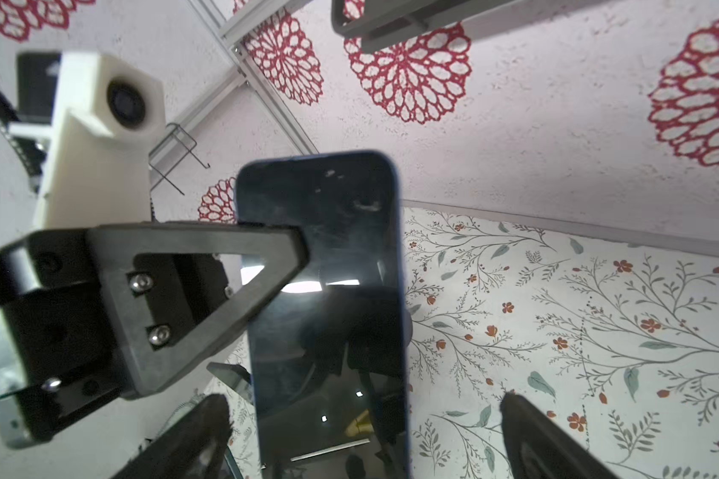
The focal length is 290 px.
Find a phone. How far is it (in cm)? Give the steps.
Position in the image: (327, 349)
Opposite edges: (249, 342), (403, 328)
Apparent size = √((403 − 249)² + (342 − 328)²) = 155 px
Real size ≈ 7.0 cm
Depth = focal length × real size / apparent size = 290 × 7.0 / 155 = 13.1 cm
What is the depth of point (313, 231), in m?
0.12
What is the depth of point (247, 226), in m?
0.12
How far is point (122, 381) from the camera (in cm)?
11.2
